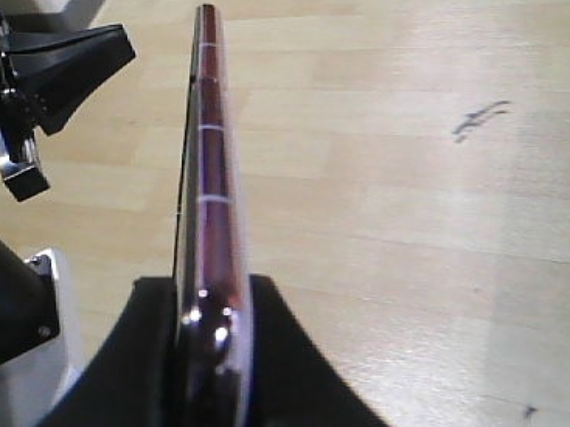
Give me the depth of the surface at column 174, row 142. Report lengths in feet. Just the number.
5.8
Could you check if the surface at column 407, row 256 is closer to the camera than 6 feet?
yep
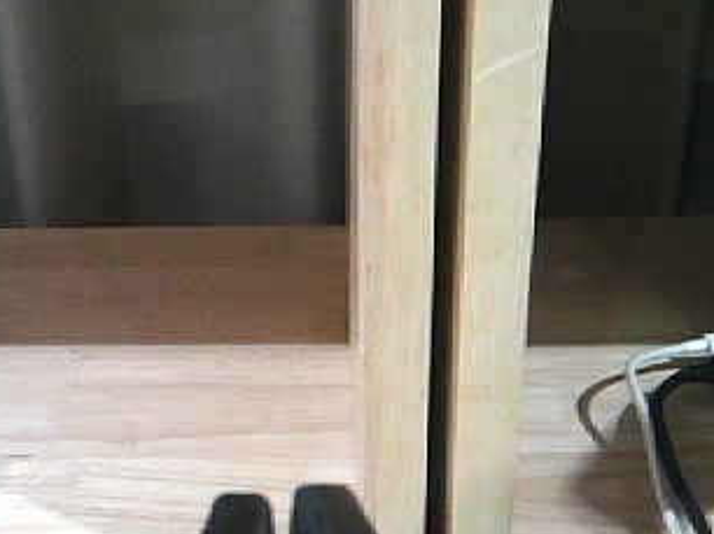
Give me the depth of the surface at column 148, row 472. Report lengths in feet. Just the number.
1.3
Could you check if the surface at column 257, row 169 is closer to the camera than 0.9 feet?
nope
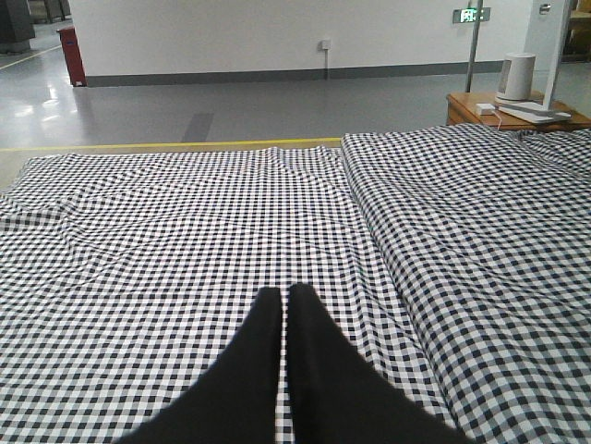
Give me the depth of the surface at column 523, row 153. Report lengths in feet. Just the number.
3.9
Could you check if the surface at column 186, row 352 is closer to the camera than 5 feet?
yep
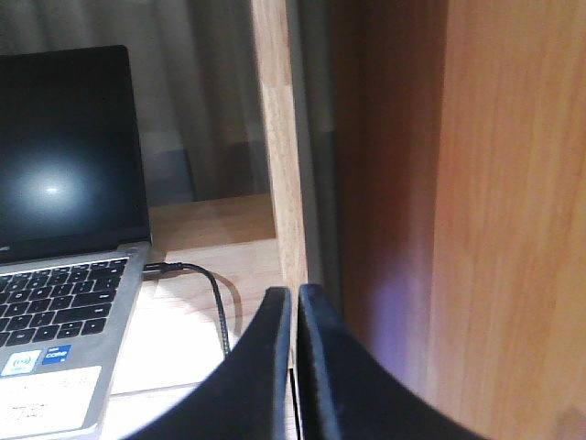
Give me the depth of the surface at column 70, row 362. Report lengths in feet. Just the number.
1.2
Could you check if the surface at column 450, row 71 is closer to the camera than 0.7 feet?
nope
